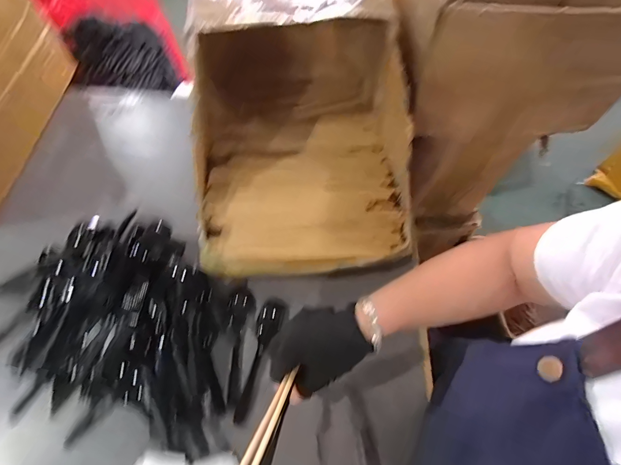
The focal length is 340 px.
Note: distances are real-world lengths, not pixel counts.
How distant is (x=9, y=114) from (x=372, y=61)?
0.682 m

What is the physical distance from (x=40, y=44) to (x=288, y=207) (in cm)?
55.8

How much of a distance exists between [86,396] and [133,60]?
1.303 m

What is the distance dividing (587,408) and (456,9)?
0.432m

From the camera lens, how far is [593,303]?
230 millimetres

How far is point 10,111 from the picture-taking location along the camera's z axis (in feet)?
1.986

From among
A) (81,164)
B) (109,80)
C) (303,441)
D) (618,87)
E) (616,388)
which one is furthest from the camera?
(109,80)

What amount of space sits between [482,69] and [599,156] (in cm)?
125.0

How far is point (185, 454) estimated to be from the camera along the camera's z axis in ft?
1.261

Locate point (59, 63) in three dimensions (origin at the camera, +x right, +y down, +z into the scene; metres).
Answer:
(-0.476, -0.321, 0.646)

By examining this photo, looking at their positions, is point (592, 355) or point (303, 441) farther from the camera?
point (303, 441)

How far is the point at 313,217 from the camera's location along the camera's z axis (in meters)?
0.503

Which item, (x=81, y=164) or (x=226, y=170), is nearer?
(x=226, y=170)

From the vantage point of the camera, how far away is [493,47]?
1.507 ft

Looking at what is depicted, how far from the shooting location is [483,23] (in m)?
0.426

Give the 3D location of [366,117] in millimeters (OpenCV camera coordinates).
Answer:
(109, -225, 664)

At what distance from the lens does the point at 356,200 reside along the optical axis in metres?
0.524

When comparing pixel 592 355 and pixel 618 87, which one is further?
pixel 618 87

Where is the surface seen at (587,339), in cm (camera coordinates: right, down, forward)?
(17.6, 6.8, 21.7)

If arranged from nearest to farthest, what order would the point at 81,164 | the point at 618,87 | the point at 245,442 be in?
the point at 245,442 → the point at 618,87 → the point at 81,164

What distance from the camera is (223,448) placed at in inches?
15.70

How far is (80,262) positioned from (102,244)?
0.120 ft

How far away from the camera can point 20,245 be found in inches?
22.27
